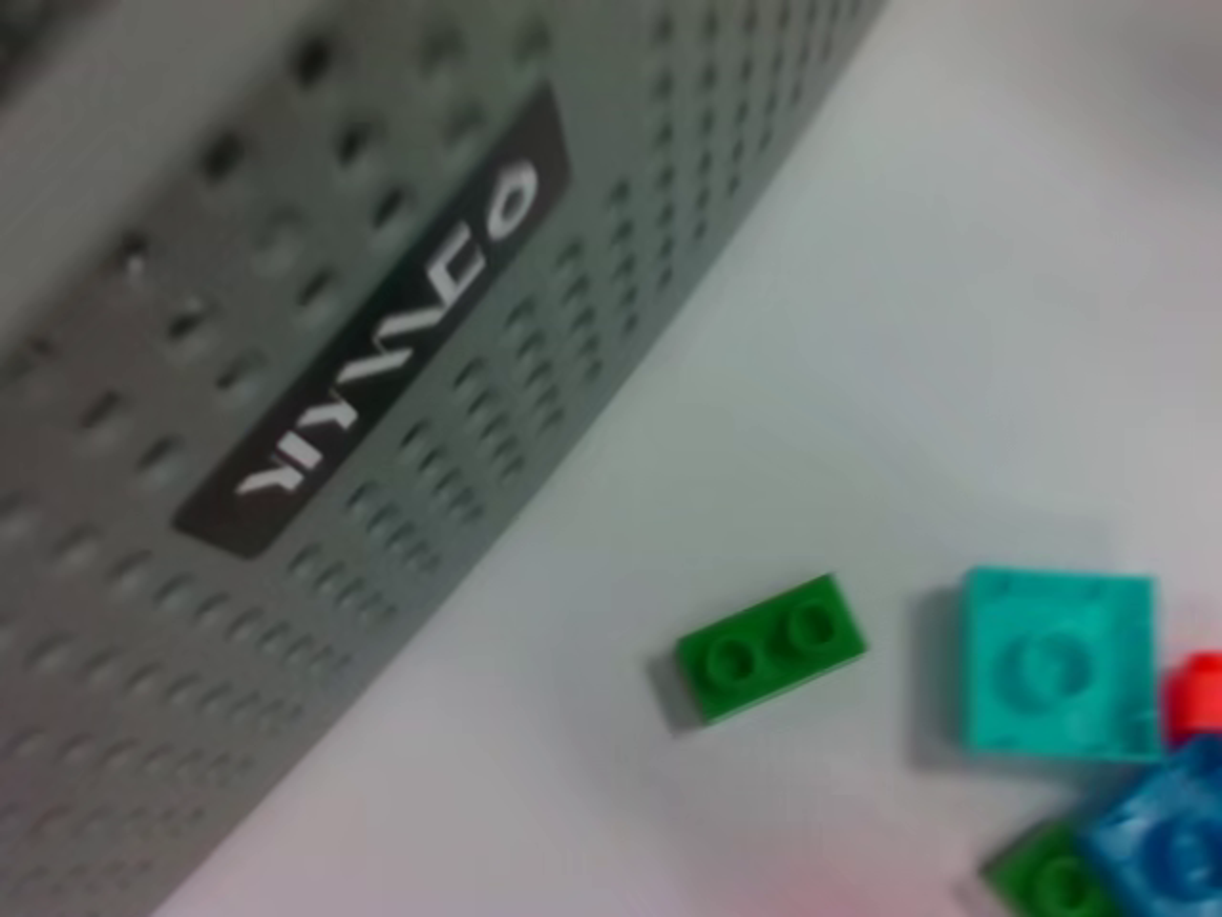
please estimate depth for the green block seen at (768, 648)
Answer in centimetres. Round it. Tell me briefly.

I'd say 21 cm.

Longest visible extent of the green block seen at (768, 648) in centimetres? Round it. Tell me briefly.

3 cm end to end.

